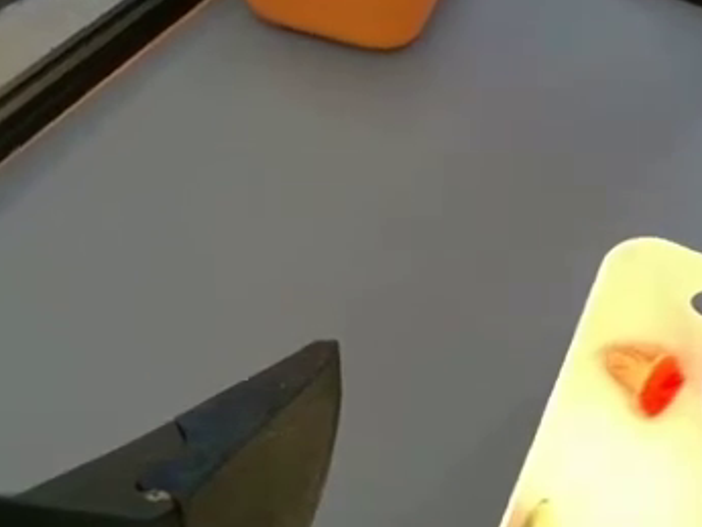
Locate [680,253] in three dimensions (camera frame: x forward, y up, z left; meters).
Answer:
(0.237, 0.004, -0.126)

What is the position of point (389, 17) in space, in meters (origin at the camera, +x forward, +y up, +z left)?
(0.406, 0.151, -0.025)

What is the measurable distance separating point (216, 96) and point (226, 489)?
0.361m

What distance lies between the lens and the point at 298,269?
0.334 meters

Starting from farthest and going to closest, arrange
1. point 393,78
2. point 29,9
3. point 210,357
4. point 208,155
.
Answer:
point 29,9 → point 393,78 → point 208,155 → point 210,357

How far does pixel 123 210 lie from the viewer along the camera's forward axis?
14.04 inches

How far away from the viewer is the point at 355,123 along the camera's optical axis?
15.60 inches

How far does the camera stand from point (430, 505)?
26.5 centimetres

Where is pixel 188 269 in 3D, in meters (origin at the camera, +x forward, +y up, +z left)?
(0.335, -0.003, 0.077)

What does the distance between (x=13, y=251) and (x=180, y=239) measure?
0.077 meters

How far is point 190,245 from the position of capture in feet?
1.126

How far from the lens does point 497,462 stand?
27.4 cm

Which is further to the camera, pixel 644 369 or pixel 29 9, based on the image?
pixel 29 9

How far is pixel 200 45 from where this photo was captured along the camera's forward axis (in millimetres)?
435

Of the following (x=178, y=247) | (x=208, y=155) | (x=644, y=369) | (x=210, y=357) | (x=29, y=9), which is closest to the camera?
(x=644, y=369)

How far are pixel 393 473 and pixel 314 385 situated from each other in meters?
0.195

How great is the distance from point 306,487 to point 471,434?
20.5 cm

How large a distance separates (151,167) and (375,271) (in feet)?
0.449

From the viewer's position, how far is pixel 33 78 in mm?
394

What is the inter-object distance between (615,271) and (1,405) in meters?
0.258

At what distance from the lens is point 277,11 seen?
0.430m

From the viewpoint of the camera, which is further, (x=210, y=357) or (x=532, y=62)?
(x=532, y=62)

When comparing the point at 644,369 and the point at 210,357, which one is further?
the point at 210,357
